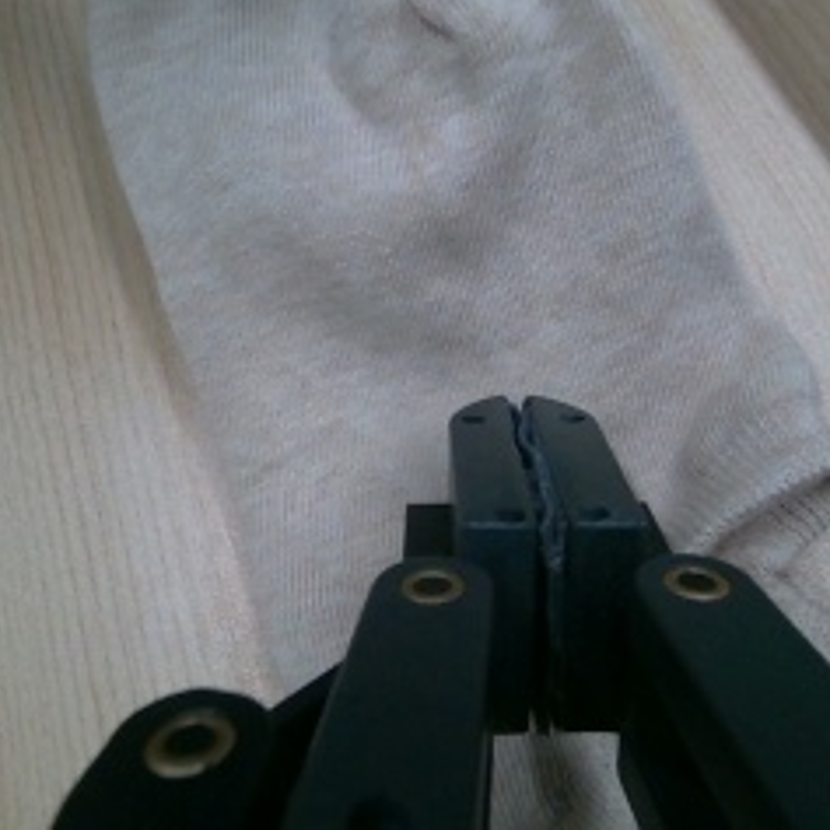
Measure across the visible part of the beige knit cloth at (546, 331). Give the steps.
True size ≈ 8.4 cm
Edges: (206, 431), (740, 275)
Apparent size = √((740 − 206)² + (431 − 275)²) = 556 px
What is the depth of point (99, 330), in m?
0.13
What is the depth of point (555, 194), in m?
0.12
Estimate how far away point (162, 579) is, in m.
0.12
